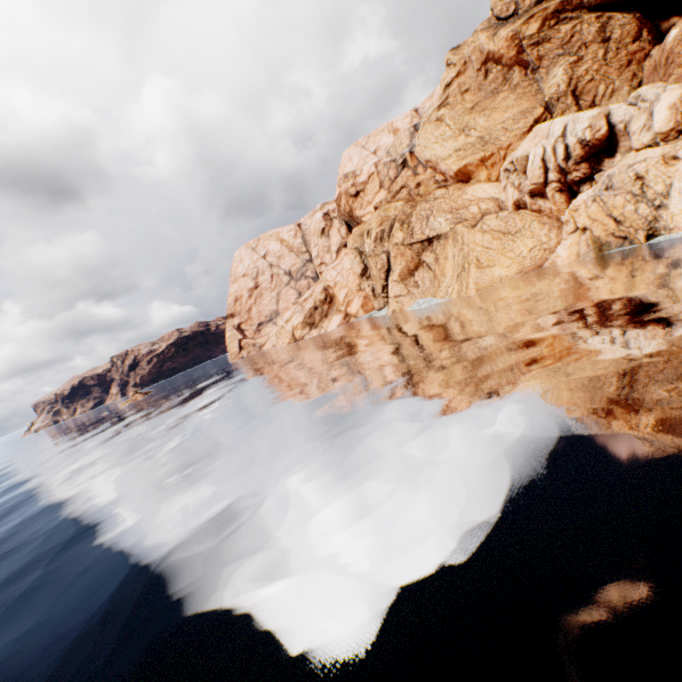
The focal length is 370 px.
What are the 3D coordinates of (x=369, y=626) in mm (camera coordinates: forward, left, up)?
(6873, -526, -5358)

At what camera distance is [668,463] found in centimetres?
786

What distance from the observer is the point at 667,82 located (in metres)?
30.0

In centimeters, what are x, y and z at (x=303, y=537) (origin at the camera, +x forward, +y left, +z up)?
(1033, 108, -556)

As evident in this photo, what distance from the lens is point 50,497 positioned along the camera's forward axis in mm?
27082

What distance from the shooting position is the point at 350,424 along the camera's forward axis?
17281 mm

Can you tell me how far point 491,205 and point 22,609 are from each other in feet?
173

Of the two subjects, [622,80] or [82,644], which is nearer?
[82,644]

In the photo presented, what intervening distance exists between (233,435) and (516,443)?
17821mm

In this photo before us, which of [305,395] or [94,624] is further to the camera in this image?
[305,395]

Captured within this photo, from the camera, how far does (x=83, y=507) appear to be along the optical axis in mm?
21296

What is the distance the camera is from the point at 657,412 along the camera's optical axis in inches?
376

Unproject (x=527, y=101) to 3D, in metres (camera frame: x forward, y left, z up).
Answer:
(41.87, -21.08, 27.22)

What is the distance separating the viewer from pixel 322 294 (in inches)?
2694

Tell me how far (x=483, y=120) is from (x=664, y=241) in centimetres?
2799

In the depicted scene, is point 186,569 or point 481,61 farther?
point 481,61

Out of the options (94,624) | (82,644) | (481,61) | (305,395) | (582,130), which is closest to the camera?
(82,644)

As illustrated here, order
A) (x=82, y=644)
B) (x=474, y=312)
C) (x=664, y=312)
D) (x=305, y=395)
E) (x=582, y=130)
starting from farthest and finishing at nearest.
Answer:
(x=582, y=130) → (x=474, y=312) → (x=305, y=395) → (x=664, y=312) → (x=82, y=644)

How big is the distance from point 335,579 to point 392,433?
678cm

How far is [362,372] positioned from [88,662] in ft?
63.6

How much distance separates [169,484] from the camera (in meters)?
19.1

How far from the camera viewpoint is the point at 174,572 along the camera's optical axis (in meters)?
11.1

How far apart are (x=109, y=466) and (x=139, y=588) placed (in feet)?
73.8
